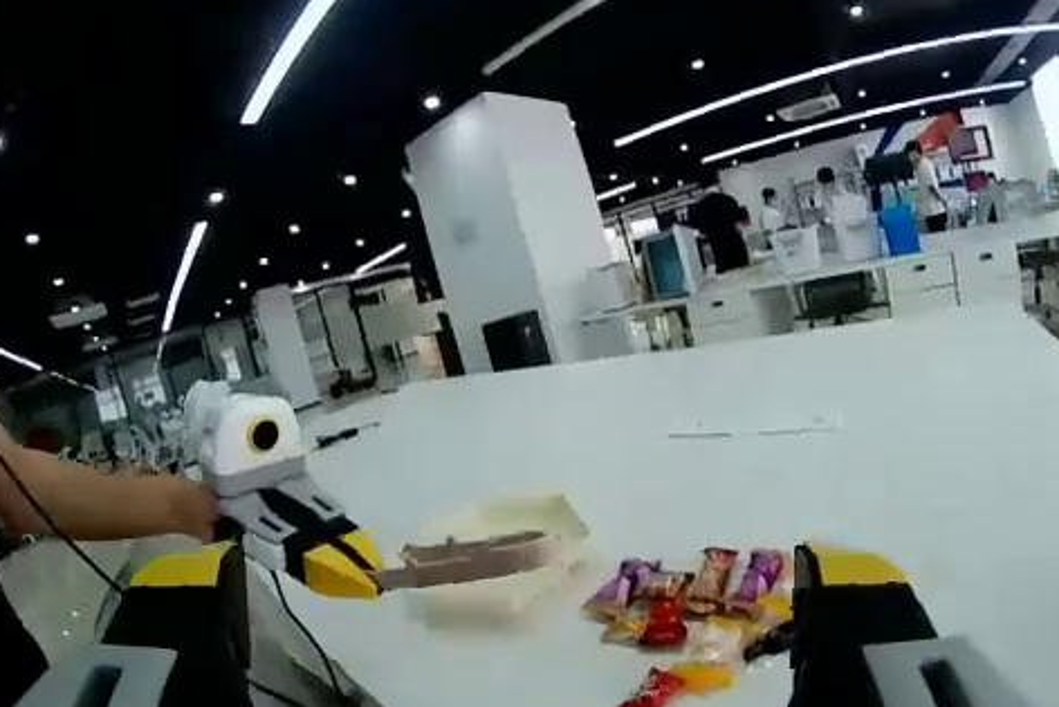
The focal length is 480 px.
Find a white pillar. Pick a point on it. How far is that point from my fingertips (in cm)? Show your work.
Where the fingertips would meet: pixel (558, 536), depth ≈ 12.8 cm
White pillar: pixel (508, 227), depth ≈ 334.2 cm
Ahead = object depth − fingertip depth = 334.2 − 12.8 = 321.4 cm
Right of the fingertips ≈ -9.1 cm
Down from the fingertips ≈ -88.3 cm
Total distance = √(ahead² + right² + down²) = √(321.4² + (-9.1)² + (-88.3)²) = 333.4 cm
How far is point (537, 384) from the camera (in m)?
1.42
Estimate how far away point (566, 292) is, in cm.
346.9
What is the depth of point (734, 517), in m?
0.43
